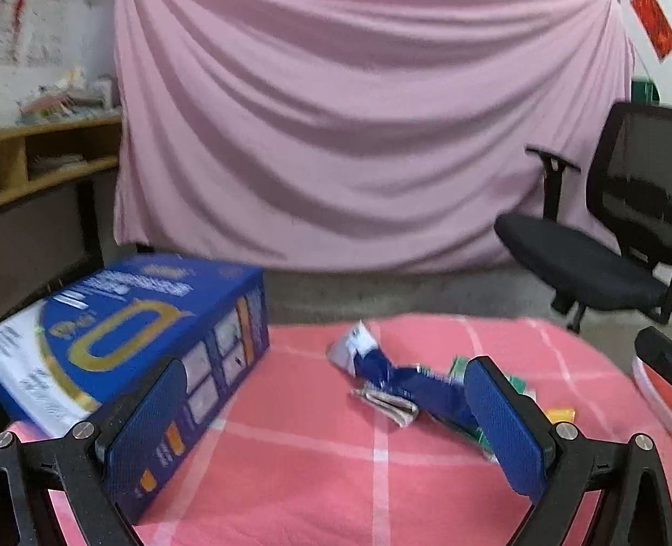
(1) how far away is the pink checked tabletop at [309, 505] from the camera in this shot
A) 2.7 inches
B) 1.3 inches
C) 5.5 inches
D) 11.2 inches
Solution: C) 5.5 inches
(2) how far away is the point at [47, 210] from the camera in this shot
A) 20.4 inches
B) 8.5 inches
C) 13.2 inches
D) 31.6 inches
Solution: D) 31.6 inches
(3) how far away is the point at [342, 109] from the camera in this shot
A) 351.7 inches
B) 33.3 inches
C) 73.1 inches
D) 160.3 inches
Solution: B) 33.3 inches
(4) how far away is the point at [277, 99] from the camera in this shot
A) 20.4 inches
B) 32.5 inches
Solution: B) 32.5 inches
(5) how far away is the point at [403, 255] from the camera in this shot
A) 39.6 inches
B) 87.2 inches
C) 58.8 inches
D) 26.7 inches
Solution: A) 39.6 inches
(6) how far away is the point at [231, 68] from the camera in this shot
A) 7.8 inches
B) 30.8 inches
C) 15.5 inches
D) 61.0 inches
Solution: B) 30.8 inches
